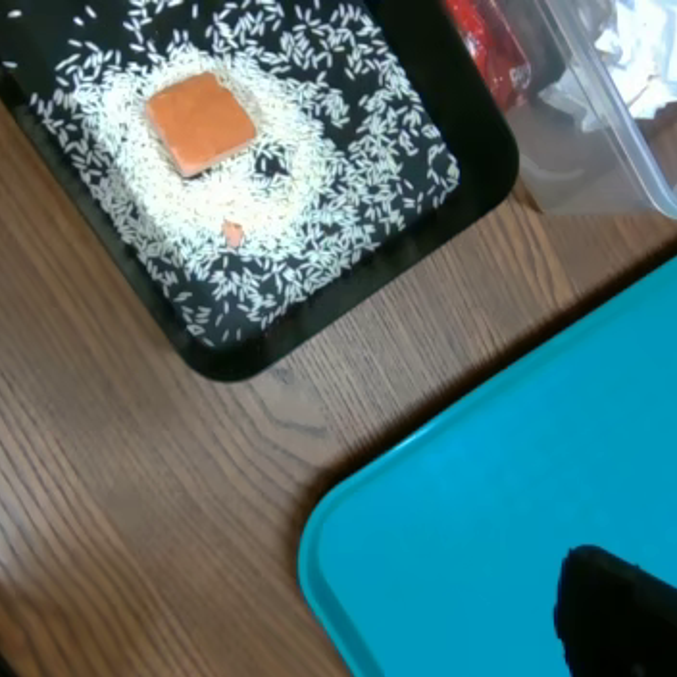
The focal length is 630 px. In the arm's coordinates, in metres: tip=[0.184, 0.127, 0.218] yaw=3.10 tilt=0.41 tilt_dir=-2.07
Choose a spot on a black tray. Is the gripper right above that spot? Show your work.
Black tray: at (2, 39)
Going straight down, the gripper lands at: (177, 373)
Offset right in the image ≈ -0.080 m
Offset up in the image ≈ 0.156 m
Image right, in the arm's axes = (cos(yaw), sin(yaw)) = (cos(3.10), sin(3.10)) = (-0.999, 0.042)
Image up, in the arm's axes = (-sin(yaw), cos(yaw)) = (-0.042, -0.999)
Move = offset right * image right + offset up * image up = -0.080 * (-0.999, 0.042) + 0.156 * (-0.042, -0.999) = (0.073, -0.159) m
Target = tip + move = (0.184, 0.127) + (0.073, -0.159) = (0.257, -0.032) m
Length of the move = sqrt(0.073^2 + (-0.159)^2) = 0.175 m
Lined up (within 0.02 m)? 0.175 >= 0.02, so no
